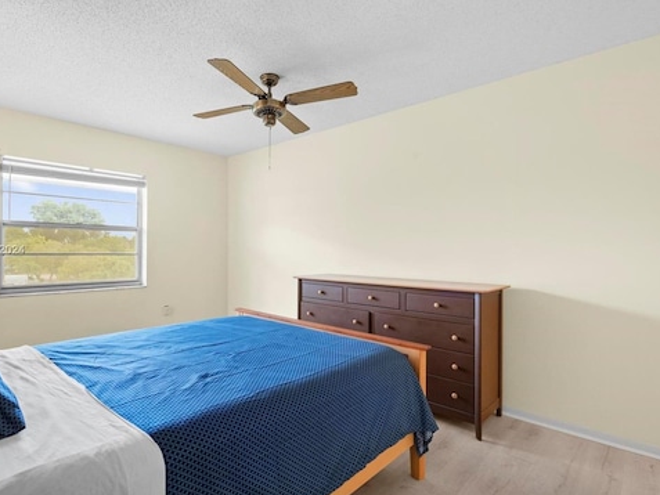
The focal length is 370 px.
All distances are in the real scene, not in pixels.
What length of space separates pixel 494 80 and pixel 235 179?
10.2 feet

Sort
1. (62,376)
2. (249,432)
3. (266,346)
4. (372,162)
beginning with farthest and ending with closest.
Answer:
(372,162) → (266,346) → (62,376) → (249,432)

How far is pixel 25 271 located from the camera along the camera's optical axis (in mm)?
3212

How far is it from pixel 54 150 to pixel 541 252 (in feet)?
13.8

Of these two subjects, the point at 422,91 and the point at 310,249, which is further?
the point at 310,249

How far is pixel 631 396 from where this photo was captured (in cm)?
246

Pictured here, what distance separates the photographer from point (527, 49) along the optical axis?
247 cm

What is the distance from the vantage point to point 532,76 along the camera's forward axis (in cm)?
279

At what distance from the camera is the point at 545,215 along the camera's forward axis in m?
2.75

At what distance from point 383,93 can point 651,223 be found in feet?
6.28

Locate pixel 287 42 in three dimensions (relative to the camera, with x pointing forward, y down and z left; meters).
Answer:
(2.21, -1.22, 0.27)

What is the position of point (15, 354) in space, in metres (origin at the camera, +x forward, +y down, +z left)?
(1.67, 0.53, 1.55)

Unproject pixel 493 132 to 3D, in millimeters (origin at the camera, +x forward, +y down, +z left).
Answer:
(2962, -867, -1206)

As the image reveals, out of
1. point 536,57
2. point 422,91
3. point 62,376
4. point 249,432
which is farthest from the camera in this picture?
point 422,91

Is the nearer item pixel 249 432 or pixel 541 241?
pixel 249 432

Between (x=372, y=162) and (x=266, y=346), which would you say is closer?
(x=266, y=346)

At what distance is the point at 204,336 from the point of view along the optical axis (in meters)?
2.16

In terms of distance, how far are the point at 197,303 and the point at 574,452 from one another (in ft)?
12.6

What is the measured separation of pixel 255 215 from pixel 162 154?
1.29 metres

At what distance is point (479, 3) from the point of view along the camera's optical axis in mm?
1994

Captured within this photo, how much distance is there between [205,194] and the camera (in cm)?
463

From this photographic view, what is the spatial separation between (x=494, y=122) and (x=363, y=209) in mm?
1293

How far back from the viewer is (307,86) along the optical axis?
2775 millimetres
